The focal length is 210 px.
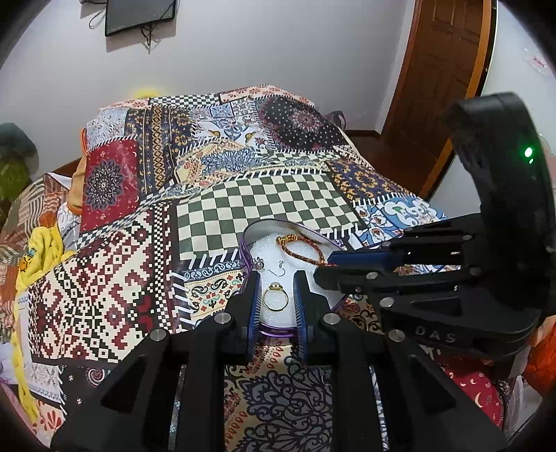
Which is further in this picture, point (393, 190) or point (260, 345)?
point (393, 190)

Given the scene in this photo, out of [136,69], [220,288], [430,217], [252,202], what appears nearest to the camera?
[220,288]

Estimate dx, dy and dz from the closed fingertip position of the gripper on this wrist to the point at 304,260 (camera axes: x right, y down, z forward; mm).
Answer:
(22, -5, 42)

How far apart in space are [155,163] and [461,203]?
1.326 metres

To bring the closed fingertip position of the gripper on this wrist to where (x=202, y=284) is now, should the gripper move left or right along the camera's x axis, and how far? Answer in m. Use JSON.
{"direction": "left", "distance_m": 0.065}

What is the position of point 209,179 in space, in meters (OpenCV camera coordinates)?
(-0.097, -0.062, 0.283)

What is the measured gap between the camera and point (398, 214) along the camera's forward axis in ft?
0.863

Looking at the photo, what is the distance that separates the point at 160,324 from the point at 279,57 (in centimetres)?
150.1

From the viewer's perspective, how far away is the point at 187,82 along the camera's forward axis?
0.978m

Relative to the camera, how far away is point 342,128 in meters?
1.414

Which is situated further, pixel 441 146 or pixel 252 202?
pixel 441 146

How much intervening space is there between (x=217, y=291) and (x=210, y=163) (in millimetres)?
266

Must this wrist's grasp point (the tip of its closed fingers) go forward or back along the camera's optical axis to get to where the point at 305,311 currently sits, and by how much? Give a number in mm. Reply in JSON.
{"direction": "back", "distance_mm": 45}

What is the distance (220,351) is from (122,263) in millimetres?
160

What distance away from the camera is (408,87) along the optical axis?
1.362m

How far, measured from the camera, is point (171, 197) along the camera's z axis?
246 mm

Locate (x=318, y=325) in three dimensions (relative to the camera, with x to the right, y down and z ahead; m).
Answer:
(0.015, 0.040, 0.076)

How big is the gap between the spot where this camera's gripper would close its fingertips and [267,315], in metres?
0.027

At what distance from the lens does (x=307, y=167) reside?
0.297 metres

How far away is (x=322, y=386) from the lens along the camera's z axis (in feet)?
0.376

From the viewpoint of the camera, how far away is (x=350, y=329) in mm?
70

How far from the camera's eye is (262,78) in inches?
45.67

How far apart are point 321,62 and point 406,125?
0.961 meters

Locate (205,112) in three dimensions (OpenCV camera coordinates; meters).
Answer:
(-0.221, -0.336, 0.556)

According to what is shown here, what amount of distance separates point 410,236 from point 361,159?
19.06 inches

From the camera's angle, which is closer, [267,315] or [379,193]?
[267,315]

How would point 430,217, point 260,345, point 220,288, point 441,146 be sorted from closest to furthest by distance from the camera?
point 260,345, point 220,288, point 430,217, point 441,146
